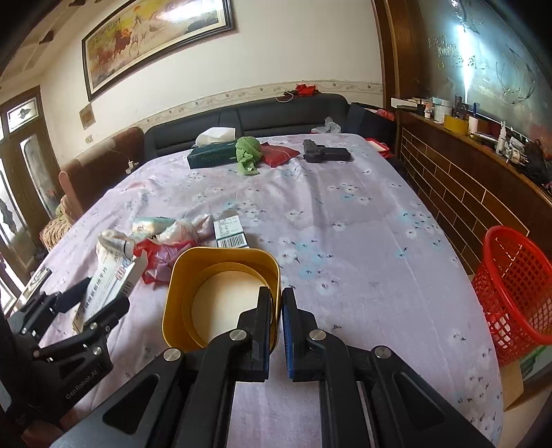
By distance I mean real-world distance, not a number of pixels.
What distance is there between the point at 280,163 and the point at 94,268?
457 mm

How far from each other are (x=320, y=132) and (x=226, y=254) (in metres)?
1.373

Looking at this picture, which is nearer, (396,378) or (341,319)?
(396,378)

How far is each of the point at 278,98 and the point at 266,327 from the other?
168.7 centimetres

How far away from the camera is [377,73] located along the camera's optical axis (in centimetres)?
118.0

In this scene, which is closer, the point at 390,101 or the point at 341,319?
the point at 341,319

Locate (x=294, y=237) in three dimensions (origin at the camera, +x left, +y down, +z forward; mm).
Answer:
(-30, -1, 281)

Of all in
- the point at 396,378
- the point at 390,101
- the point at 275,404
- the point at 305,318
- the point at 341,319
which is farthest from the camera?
the point at 390,101

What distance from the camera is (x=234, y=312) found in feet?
0.403

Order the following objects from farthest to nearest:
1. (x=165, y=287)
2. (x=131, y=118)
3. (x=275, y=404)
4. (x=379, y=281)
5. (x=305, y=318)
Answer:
1. (x=131, y=118)
2. (x=165, y=287)
3. (x=379, y=281)
4. (x=275, y=404)
5. (x=305, y=318)

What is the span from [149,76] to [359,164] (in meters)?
2.154

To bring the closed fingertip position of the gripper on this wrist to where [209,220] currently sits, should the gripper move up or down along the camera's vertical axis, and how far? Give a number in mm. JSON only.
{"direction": "up", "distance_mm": 62}

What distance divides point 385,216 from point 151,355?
352 millimetres

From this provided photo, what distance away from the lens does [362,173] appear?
0.407 meters

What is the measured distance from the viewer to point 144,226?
26.1 centimetres

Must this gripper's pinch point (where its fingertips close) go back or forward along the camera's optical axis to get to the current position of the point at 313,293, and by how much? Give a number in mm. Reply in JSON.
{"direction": "forward", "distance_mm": 81}

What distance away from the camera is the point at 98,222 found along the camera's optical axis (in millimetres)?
415

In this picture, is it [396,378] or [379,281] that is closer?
[396,378]

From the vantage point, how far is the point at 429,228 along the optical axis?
24.8 cm

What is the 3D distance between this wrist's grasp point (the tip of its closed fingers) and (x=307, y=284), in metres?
0.099

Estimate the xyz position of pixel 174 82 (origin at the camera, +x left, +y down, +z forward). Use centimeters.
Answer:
(90.2, -142.7, 140.3)

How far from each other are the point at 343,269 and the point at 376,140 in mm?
1269

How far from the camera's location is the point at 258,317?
8.8 cm

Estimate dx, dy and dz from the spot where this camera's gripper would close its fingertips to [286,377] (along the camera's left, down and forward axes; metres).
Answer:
(-0.011, 0.079, 0.019)

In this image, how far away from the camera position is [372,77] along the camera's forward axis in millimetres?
1213

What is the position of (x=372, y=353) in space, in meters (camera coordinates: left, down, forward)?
(-0.037, 0.042, 0.063)

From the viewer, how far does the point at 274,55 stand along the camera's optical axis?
4.028 feet
